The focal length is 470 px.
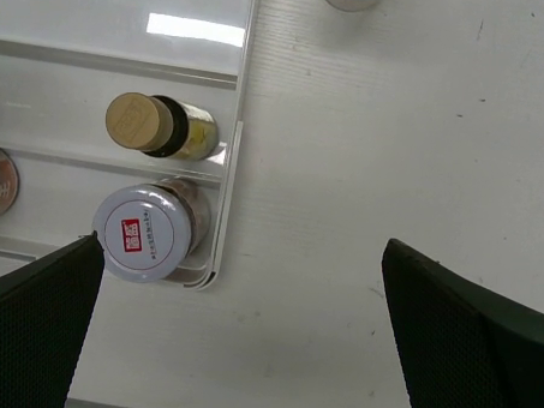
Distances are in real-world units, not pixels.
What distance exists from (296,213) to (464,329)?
11.98 inches

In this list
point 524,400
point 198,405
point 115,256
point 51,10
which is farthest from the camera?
point 198,405

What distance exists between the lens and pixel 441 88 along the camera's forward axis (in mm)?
380

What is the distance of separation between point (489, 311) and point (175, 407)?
38.7 cm

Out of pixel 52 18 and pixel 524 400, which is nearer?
pixel 524 400

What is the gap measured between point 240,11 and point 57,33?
0.150 metres

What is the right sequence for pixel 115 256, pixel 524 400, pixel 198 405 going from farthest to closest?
pixel 198 405 → pixel 115 256 → pixel 524 400

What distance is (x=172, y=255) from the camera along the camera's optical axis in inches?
11.51

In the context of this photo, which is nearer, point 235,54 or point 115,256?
point 115,256

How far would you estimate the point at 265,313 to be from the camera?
40.6 centimetres

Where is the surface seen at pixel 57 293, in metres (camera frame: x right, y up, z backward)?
(-0.054, -0.022, -0.117)

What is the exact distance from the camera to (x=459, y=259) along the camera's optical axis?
1.306ft

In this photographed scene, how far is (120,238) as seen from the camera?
29.2 cm

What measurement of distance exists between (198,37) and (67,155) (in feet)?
0.471

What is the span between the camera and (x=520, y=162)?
38.7 centimetres

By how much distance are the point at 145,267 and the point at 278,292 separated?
142 millimetres

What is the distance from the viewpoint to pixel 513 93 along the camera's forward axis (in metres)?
0.380

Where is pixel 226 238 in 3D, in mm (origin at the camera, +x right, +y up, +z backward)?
(-38, -29, -397)

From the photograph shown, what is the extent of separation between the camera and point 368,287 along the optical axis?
0.402 meters

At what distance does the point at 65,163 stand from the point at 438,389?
1.175 feet

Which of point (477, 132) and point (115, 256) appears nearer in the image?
point (115, 256)

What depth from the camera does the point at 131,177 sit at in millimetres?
385

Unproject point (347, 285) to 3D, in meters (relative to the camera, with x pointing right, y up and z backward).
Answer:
(0.064, -0.069, -0.402)
